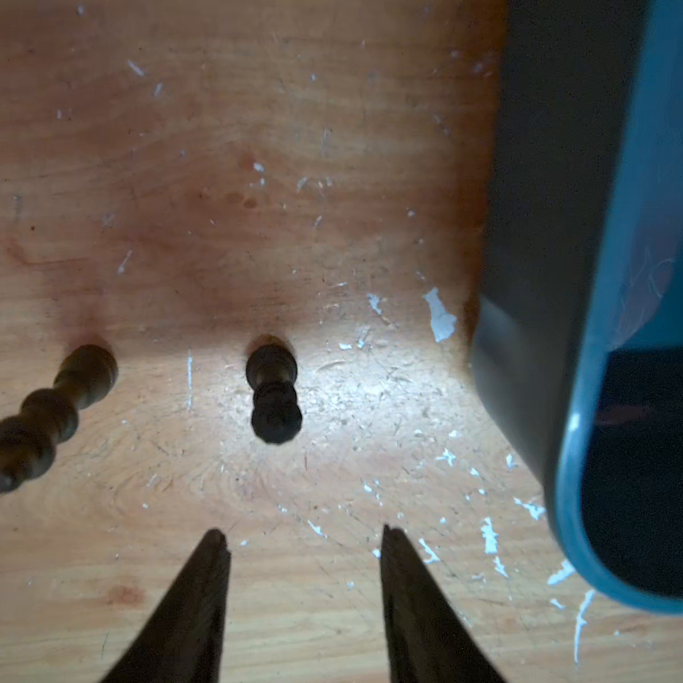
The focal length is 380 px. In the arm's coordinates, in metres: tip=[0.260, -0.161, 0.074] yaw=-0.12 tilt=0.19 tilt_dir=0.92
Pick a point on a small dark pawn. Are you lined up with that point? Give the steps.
Small dark pawn: pixel (271, 363)
Where the gripper would land: (283, 425)
Error right in the image ≈ -0.004 m
Error up in the image ≈ 0.029 m
Image right, in the arm's axes = (cos(yaw), sin(yaw)) = (cos(-0.12), sin(-0.12)) = (0.993, -0.120)
Image up, in the arm's axes = (-sin(yaw), cos(yaw)) = (0.120, 0.993)
Move = error right × image right + error up × image up = -0.004 × (0.993, -0.120) + 0.029 × (0.120, 0.993) = (0.000, 0.029) m
New position = tip + move = (0.260, -0.161) + (0.000, 0.029) = (0.260, -0.132) m
Distance to move = √(0.000² + 0.029²) = 0.029 m
Lined up (within 0.02 m)? 0.029 ≥ 0.02, so no
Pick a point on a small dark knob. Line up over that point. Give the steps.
Small dark knob: pixel (16, 456)
Where the gripper would land: (283, 425)
Error right in the image ≈ -0.064 m
Error up in the image ≈ 0.024 m, ignoring height (the point only appears below the landing spot because of the viewpoint)
Image right, in the arm's axes = (cos(yaw), sin(yaw)) = (cos(-0.12), sin(-0.12)) = (0.993, -0.120)
Image up, in the arm's axes = (-sin(yaw), cos(yaw)) = (0.120, 0.993)
Move = error right × image right + error up × image up = -0.064 × (0.993, -0.120) + 0.024 × (0.120, 0.993) = (-0.061, 0.032) m
New position = tip + move = (0.260, -0.161) + (-0.061, 0.032) = (0.199, -0.129) m
Distance to move = √((-0.061)² + 0.032²) = 0.069 m
Lined up before moving (within 0.02 m)? 0.069 ≥ 0.02, so no
